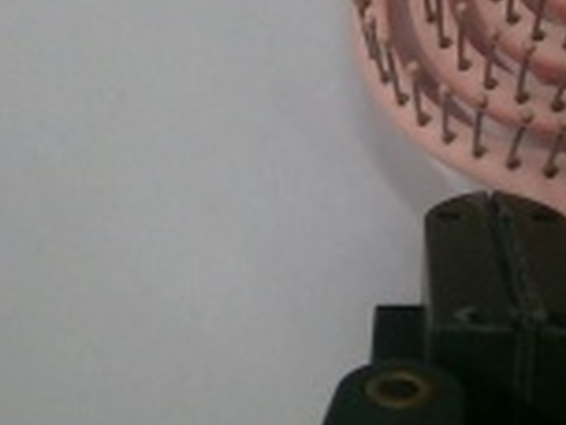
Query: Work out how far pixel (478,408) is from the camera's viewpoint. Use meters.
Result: It's 0.07 meters away.
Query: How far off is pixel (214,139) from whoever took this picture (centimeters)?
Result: Estimated at 13 centimeters.
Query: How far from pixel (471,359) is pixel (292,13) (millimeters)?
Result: The distance is about 78 millimeters.
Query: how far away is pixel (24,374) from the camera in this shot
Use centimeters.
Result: 13 centimeters or so.
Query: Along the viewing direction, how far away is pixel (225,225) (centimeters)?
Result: About 13 centimeters.
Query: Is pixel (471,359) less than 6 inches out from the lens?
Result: Yes
